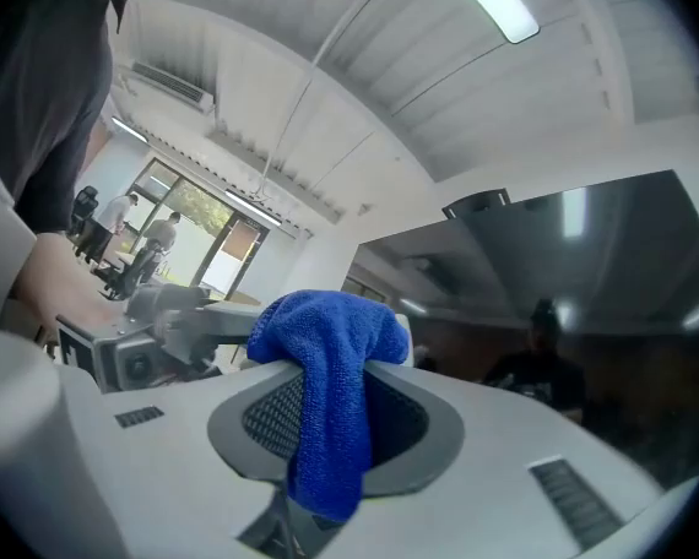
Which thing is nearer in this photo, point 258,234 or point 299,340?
point 299,340

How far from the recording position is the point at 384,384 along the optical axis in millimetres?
81

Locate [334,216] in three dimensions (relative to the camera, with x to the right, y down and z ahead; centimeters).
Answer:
(-23.9, -98.8, 279.2)

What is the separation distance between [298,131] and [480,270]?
205.3 cm

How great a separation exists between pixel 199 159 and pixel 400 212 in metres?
3.51

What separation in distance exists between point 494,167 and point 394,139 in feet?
2.67

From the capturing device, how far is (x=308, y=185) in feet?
7.88

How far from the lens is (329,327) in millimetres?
96

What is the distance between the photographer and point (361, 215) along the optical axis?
2.36m

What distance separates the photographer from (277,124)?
146.3cm

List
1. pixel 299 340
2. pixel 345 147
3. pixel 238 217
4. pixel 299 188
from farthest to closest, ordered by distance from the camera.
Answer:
pixel 238 217
pixel 299 188
pixel 345 147
pixel 299 340

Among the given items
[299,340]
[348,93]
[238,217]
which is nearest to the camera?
[299,340]

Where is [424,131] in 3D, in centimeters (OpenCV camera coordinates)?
(61.0, -116.1, 116.3)

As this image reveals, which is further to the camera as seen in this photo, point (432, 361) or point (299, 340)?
point (432, 361)

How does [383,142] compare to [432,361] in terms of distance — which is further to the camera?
[383,142]

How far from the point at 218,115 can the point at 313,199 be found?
1696 mm

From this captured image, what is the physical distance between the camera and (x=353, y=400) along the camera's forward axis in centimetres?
8.9

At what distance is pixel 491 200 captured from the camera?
503 millimetres

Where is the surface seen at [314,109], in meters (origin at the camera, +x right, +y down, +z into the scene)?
(-0.302, -1.491, 1.247)

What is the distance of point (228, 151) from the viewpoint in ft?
5.82

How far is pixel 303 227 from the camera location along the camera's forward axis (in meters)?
3.72

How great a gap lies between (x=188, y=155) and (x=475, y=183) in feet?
14.01

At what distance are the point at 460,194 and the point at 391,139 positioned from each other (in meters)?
0.69
